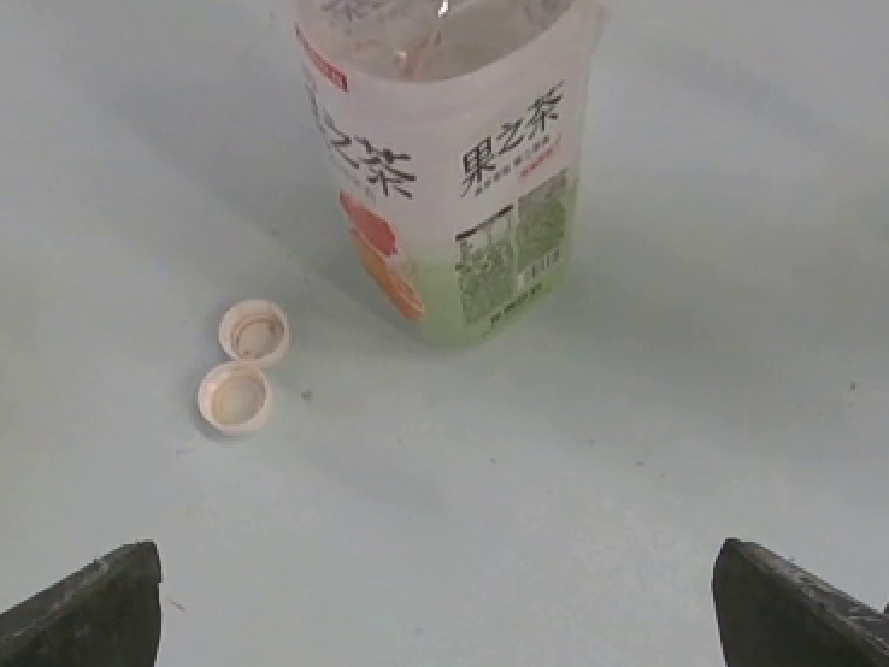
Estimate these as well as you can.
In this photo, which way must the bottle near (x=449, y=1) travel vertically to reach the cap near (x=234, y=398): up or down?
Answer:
down
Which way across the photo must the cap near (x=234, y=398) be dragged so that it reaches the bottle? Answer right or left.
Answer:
right
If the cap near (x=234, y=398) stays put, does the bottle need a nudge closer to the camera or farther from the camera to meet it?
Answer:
farther
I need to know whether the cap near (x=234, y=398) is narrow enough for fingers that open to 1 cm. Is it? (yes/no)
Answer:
no
